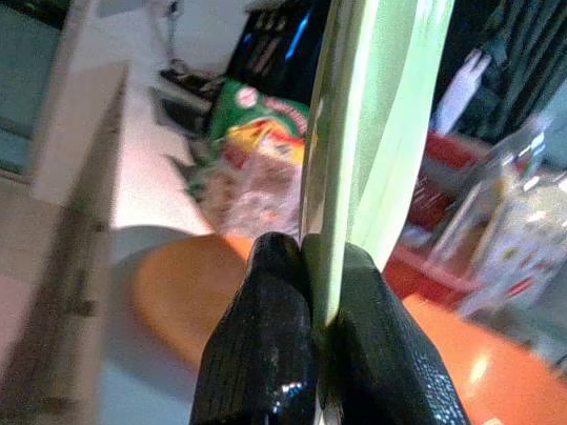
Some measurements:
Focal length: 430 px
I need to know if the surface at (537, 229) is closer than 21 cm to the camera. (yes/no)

No

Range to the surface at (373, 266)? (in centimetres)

7.6

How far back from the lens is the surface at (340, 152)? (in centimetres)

6.7

